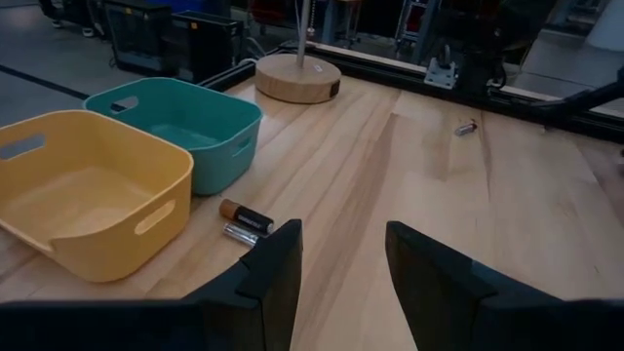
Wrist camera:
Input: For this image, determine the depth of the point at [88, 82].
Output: Roughly 238.9 centimetres
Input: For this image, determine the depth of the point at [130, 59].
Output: Roughly 261.4 centimetres
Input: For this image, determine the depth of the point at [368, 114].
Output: Roughly 48.5 centimetres
